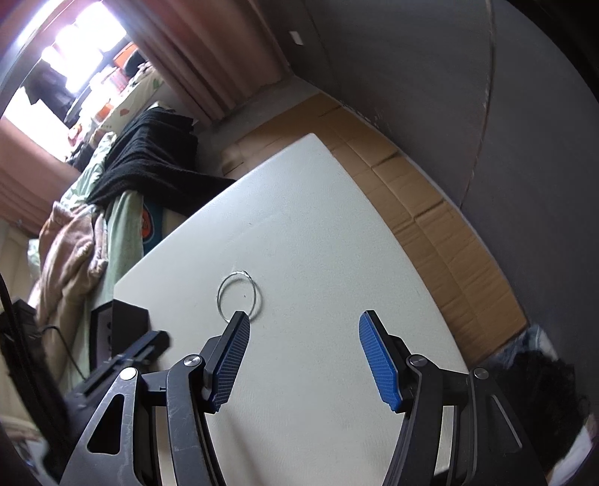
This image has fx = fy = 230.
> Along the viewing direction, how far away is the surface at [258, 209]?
~23.7 cm
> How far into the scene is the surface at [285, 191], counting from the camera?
~23.1 cm
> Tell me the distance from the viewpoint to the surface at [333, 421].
~13.7 cm
